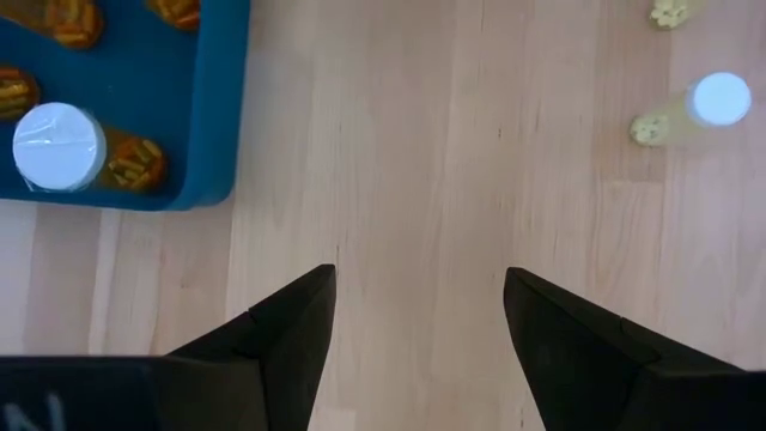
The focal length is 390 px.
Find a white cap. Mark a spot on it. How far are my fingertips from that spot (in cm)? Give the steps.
Where the fingertips would meet: at (422, 287), depth ≈ 11.0 cm
White cap: at (60, 141), depth ≈ 19.8 cm
Forward = object depth − fingertip depth = 19.8 − 11.0 = 8.8 cm
Right of the fingertips ≈ -17.9 cm
Down from the fingertips ≈ -6.0 cm
Distance = √(forward² + right² + down²) = √(8.8² + (-17.9)² + (-6.0)²) = 20.8 cm
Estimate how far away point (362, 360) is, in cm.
25.5
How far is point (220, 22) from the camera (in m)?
0.22
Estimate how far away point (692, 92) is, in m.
0.20
